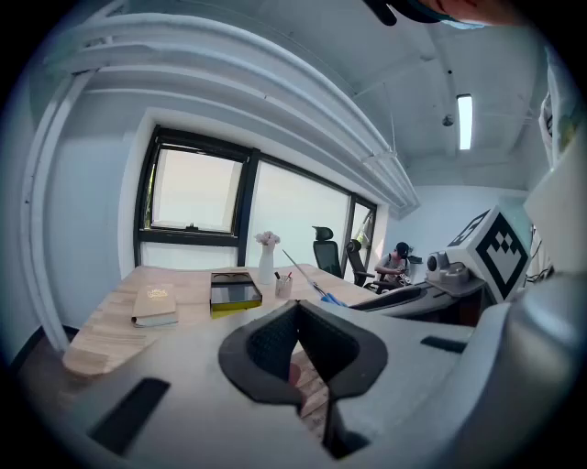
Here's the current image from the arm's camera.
Query: Depth estimate for the surface at (279, 113), please.
Options: 0.943 meters | 3.730 meters | 7.417 meters | 1.875 meters
Result: 0.943 meters
Query: Depth estimate for the surface at (371, 222), please.
Options: 1.232 meters | 2.703 meters | 5.930 meters
Result: 2.703 meters
Query: Depth estimate for the surface at (249, 161), please.
Options: 0.691 meters | 0.237 meters | 0.404 meters | 1.181 meters
Result: 1.181 meters
Query: Depth estimate for the surface at (274, 134), please.
Options: 1.024 meters | 2.199 meters
Result: 1.024 meters
Query: Depth estimate for the surface at (272, 188), please.
Options: 0.701 meters | 1.431 meters | 5.970 meters | 2.923 meters
Result: 1.431 meters
Query: Depth estimate for the surface at (413, 221), please.
Options: 7.632 meters | 1.622 meters | 2.718 meters | 4.555 meters
Result: 2.718 meters
Query: From this vantage point, how far off is the surface at (359, 145)?
Options: 2.430 meters | 0.590 meters | 1.197 meters
Result: 1.197 meters
